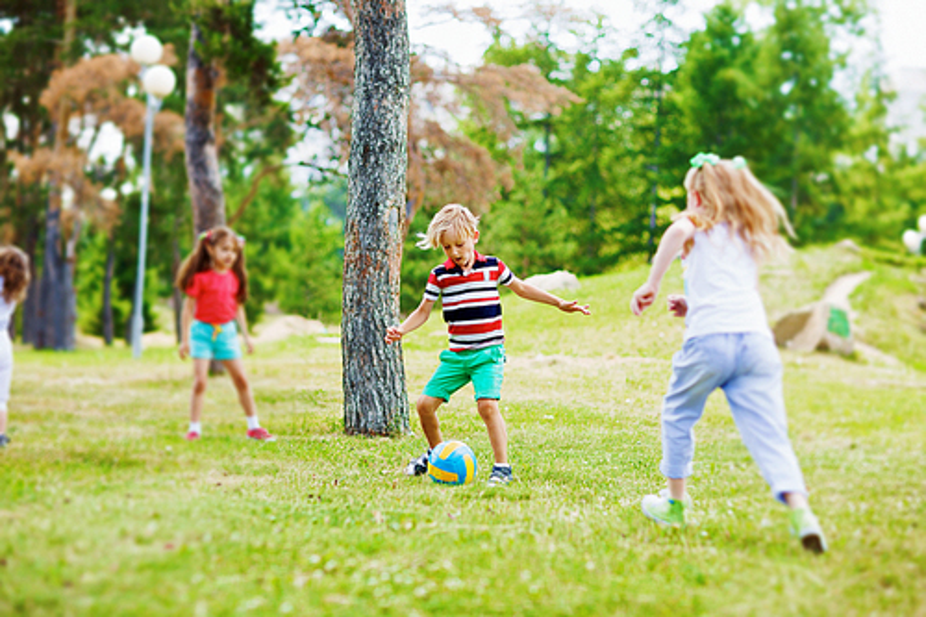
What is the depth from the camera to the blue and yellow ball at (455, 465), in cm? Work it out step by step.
Edge pixels: (427, 463), (477, 462)
Actual span across the view: about 31.2 cm
Span in the image = sqrt((477 - 427)^2 + (463 - 462)^2) = 50 px
Focal length: about 800 px
Distance from the camera = focal length * actual span / span in the image = 800 * 31.2 / 50 = 499.2 cm
